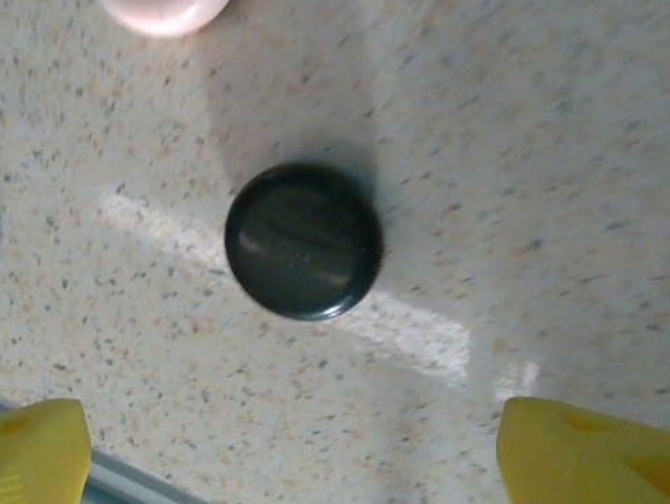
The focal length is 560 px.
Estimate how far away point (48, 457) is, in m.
0.08
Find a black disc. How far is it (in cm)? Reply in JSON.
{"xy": [303, 242], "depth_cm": 16.4}
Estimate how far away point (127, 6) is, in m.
0.16
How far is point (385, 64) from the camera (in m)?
0.16
